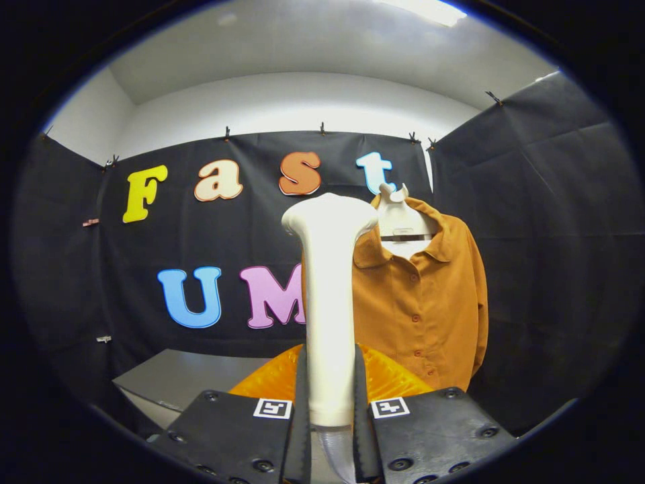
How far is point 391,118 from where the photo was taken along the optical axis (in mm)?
1188

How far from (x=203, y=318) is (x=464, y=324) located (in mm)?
946

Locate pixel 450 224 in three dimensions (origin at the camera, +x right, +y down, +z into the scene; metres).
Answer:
(0.298, -0.051, 0.452)

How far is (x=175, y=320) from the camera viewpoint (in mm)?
756

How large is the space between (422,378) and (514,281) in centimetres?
59.0

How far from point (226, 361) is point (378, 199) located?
630 mm

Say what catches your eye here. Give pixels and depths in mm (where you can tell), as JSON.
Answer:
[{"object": "orange shirt", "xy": [429, 302], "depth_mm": 399}, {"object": "garment steamer", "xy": [328, 302], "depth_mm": 127}, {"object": "pale hanger", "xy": [398, 216]}, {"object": "grey desk", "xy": [181, 379], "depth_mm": 349}]

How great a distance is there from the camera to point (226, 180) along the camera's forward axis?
0.91m

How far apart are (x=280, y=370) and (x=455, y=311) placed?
44.8cm

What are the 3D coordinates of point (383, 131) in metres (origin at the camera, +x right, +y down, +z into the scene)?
(0.364, -0.780, 1.150)

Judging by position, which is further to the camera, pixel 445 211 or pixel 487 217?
pixel 445 211

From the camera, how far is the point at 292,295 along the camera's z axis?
2.942 ft

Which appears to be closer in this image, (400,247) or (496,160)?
(400,247)

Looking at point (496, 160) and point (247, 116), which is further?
point (247, 116)

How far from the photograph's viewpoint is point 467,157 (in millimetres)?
855

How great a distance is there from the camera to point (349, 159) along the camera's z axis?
104.1 cm

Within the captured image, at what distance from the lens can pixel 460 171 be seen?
92.9 cm

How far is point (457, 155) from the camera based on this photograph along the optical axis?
3.073ft
